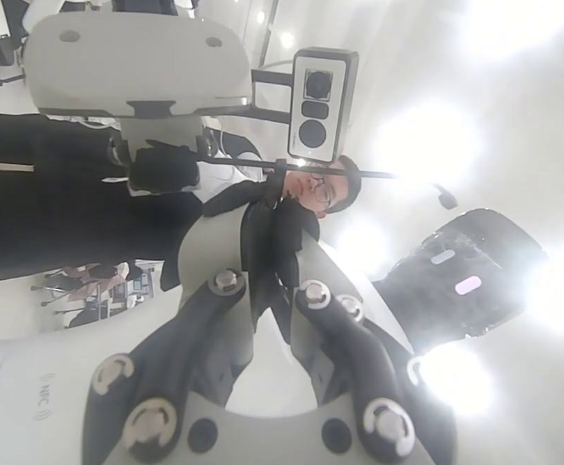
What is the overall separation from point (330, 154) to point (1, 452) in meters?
0.34

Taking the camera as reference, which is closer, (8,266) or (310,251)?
(310,251)

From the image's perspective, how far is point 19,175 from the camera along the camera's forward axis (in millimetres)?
632

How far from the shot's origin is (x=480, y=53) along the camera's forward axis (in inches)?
142.24

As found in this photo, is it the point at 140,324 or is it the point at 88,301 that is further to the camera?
the point at 88,301

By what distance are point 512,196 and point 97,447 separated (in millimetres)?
4697

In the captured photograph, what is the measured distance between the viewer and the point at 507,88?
3.56 meters

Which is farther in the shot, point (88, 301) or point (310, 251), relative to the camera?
point (88, 301)

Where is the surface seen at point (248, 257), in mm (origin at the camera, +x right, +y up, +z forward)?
(-12, -8, 107)

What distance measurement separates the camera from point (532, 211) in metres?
3.71

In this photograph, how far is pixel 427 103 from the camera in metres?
4.09

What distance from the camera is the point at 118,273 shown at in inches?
157.17

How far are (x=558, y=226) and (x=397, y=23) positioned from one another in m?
3.22

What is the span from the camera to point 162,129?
0.493 feet

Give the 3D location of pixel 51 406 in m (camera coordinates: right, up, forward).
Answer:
(-0.196, -0.147, 0.269)

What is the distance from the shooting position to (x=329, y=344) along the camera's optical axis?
8.2 centimetres

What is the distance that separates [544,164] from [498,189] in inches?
19.80
